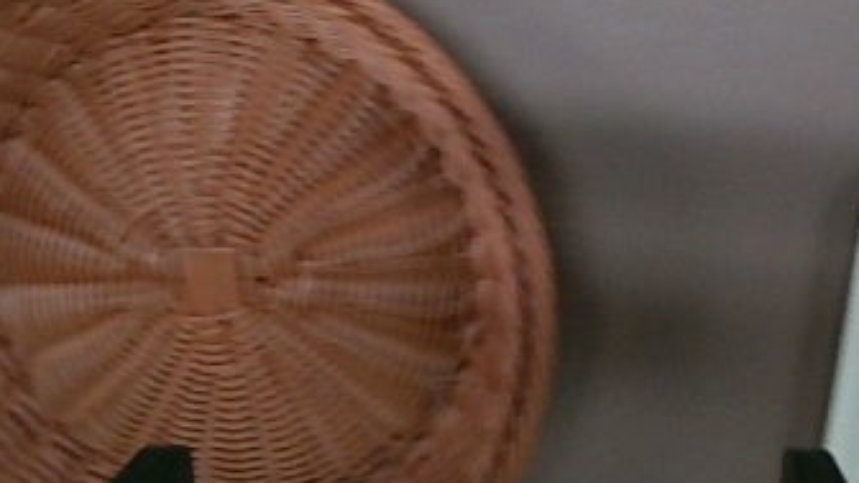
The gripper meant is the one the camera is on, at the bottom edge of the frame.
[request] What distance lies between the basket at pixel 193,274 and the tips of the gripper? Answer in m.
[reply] 0.298 m
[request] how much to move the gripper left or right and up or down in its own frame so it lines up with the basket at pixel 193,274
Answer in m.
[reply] left 0.147 m, then down 0.046 m
